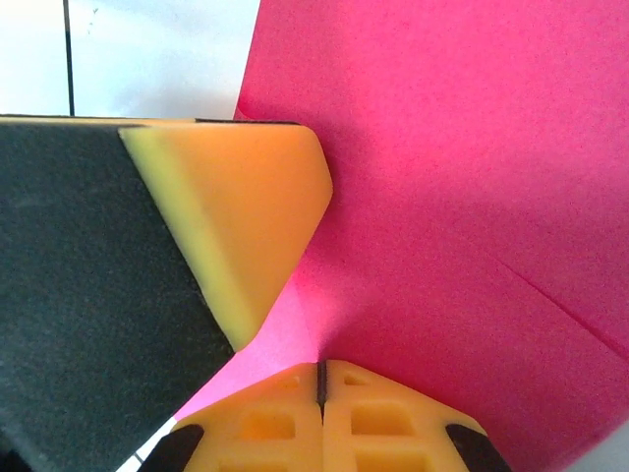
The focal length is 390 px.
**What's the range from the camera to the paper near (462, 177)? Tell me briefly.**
Looks like 2.5 in.

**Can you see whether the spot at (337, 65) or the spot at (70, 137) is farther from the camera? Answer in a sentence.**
That's the spot at (337, 65).

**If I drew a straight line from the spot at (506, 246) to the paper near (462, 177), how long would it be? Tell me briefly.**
About 0.5 in.

